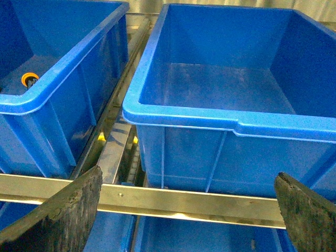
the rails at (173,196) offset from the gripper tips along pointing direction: 5 in
